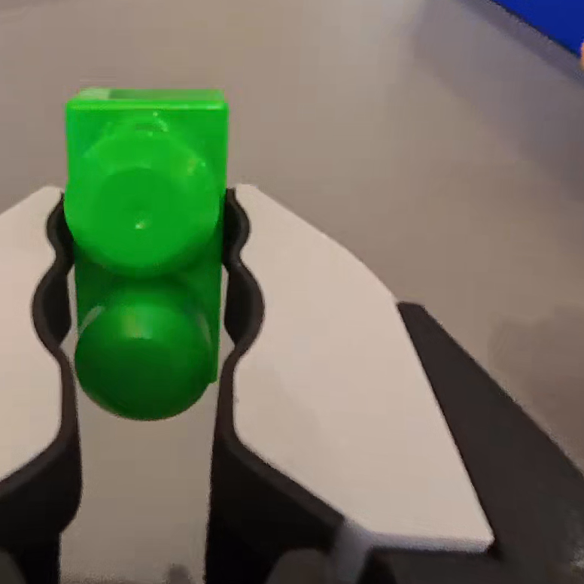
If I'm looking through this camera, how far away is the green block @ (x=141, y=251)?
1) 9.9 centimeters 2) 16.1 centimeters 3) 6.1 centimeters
1
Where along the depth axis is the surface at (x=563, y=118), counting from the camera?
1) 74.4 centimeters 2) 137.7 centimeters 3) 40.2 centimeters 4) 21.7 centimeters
3
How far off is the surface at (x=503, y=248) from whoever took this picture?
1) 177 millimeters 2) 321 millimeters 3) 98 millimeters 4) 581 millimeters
2
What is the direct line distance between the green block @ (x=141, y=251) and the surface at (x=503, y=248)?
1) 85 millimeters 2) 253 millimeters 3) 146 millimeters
2
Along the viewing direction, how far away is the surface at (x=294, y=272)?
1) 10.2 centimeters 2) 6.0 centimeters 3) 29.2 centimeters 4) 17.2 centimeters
1
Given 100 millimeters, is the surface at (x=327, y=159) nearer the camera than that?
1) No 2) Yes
1
